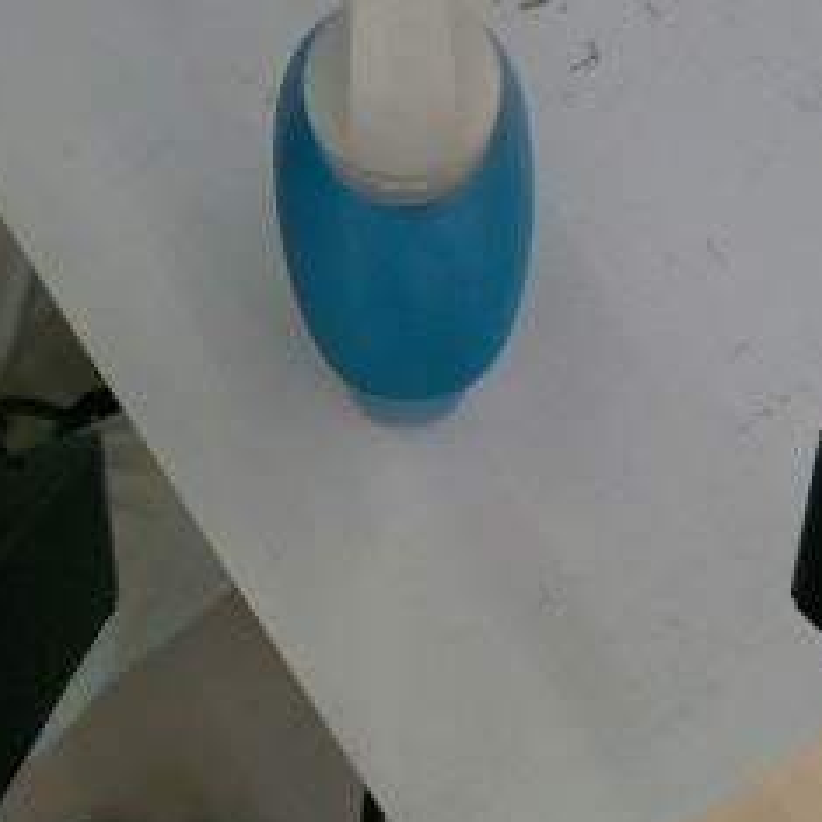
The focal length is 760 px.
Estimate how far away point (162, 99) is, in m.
0.321
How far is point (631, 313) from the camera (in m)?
0.311
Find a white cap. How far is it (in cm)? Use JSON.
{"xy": [404, 82], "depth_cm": 11.7}
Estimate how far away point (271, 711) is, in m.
0.957
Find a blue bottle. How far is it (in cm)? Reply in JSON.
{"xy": [404, 162], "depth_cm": 12.3}
